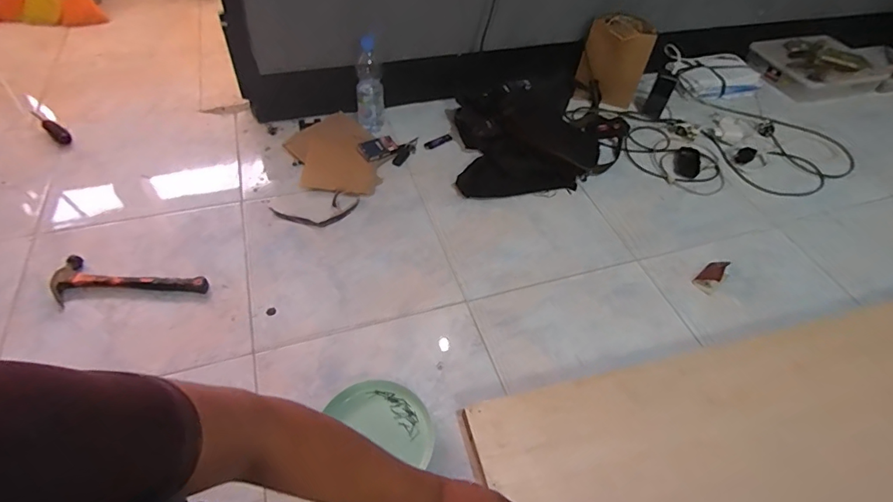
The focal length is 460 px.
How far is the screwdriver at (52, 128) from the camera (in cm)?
116.4
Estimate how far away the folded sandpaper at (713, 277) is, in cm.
97.1
